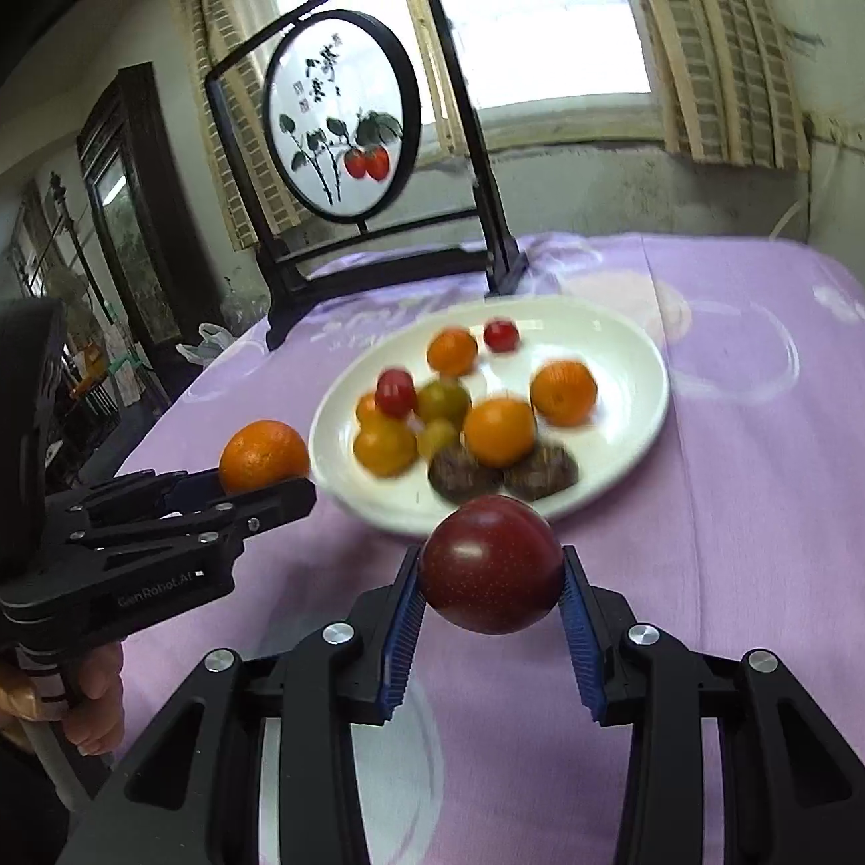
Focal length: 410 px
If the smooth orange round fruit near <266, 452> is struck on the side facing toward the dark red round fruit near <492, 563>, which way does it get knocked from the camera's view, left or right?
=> left
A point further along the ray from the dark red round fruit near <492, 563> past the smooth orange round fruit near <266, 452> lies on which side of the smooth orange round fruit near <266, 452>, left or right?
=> left
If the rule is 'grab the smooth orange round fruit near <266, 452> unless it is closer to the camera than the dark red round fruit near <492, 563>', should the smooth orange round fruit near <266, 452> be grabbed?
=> yes
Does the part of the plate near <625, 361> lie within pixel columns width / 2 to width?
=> yes
